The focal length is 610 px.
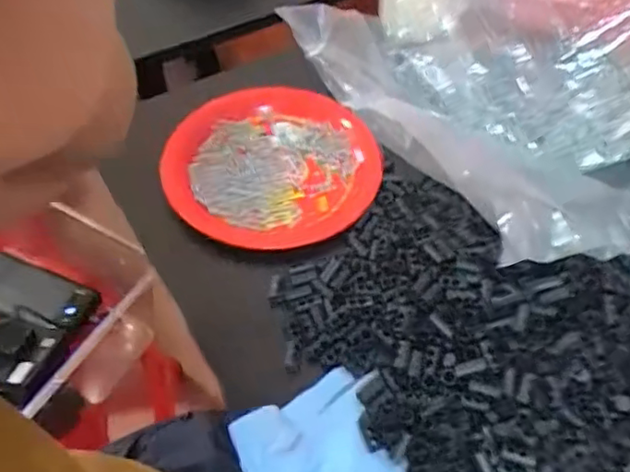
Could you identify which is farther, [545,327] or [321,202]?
[321,202]

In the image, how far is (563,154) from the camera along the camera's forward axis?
0.49 metres

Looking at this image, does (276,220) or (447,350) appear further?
(276,220)

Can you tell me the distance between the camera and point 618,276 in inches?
15.57

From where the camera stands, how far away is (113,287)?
0.83 m

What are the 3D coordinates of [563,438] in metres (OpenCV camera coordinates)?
(0.143, 0.117, 0.350)

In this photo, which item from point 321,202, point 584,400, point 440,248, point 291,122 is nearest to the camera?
point 584,400

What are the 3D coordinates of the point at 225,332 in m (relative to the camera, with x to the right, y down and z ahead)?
(-0.074, 0.079, 0.498)

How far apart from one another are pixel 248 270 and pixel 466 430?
0.627 feet

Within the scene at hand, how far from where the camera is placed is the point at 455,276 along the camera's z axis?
40.5 centimetres

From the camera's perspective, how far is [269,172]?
48.4 centimetres

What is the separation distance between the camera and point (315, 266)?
1.404ft

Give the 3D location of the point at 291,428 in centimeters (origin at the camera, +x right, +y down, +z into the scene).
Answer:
(-1.5, 11.7, 36.7)

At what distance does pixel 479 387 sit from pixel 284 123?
0.28 m

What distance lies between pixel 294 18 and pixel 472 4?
0.516ft

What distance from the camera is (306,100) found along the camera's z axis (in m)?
0.53

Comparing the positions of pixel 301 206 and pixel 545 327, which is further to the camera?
pixel 301 206

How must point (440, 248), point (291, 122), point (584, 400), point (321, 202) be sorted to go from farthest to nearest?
point (291, 122), point (321, 202), point (440, 248), point (584, 400)

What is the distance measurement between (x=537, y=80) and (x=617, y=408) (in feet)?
0.85

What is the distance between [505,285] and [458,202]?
91mm

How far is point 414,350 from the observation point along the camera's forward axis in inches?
14.88

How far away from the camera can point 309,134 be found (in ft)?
1.70

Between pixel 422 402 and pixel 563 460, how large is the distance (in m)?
0.08
